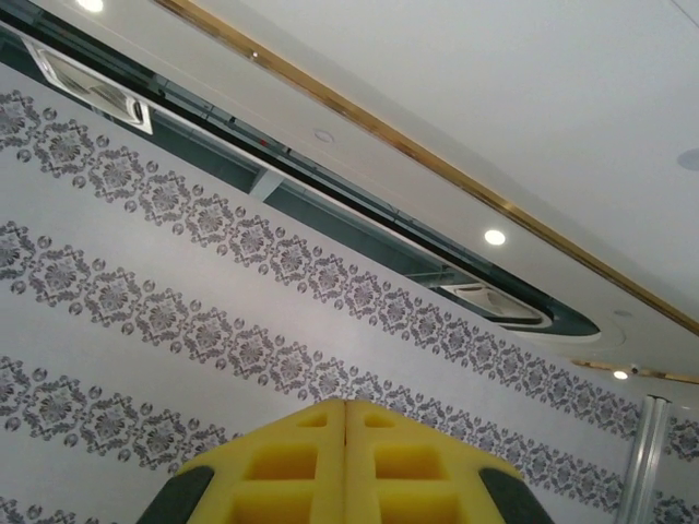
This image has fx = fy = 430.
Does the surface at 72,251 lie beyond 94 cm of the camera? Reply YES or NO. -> NO
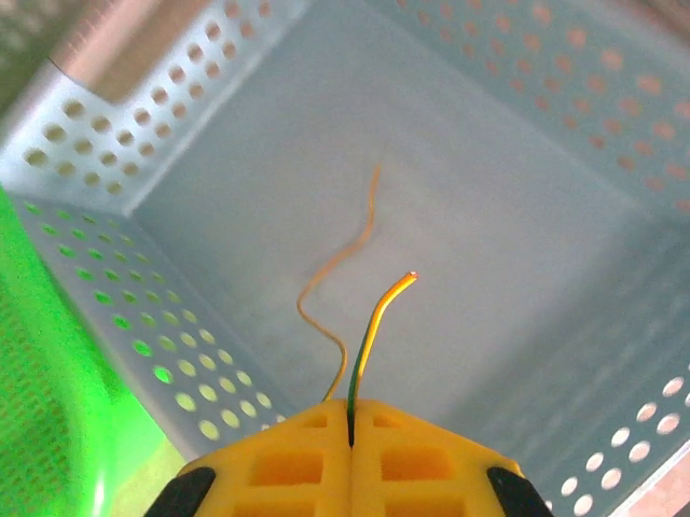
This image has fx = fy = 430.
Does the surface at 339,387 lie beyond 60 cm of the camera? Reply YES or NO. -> NO
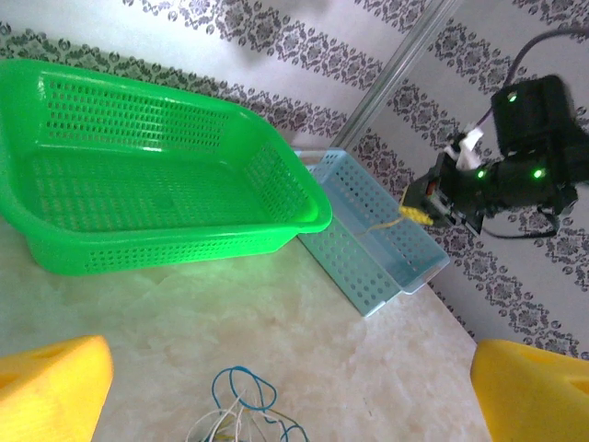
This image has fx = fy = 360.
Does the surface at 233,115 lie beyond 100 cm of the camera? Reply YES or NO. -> NO
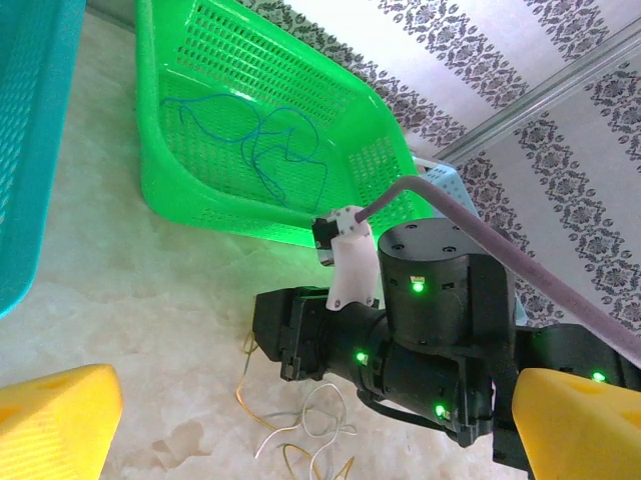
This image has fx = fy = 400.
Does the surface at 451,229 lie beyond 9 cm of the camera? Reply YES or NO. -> YES
